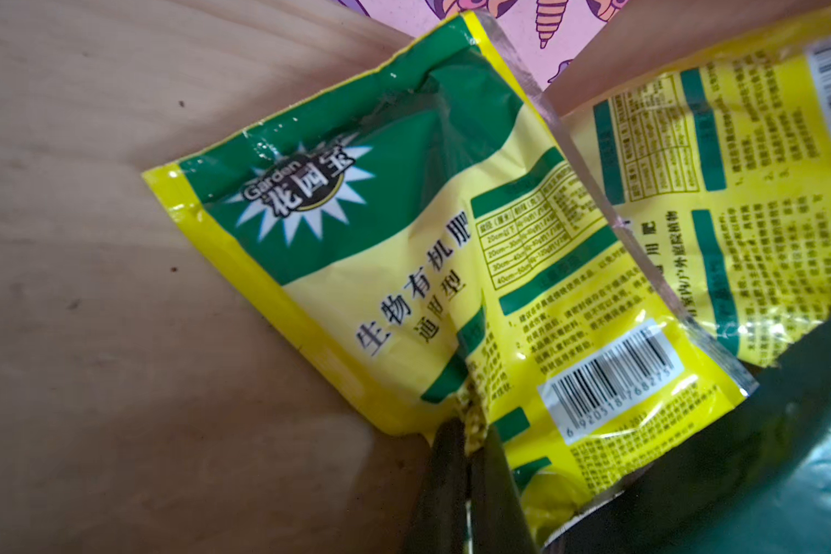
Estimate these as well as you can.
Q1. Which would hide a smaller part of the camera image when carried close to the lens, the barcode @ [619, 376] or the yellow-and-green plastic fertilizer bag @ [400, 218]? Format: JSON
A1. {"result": "the barcode"}

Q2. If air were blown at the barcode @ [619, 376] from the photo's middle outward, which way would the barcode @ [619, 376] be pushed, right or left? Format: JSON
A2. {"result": "right"}

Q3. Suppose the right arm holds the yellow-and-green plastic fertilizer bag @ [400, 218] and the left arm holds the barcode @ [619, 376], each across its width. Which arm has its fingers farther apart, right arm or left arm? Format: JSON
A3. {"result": "right arm"}

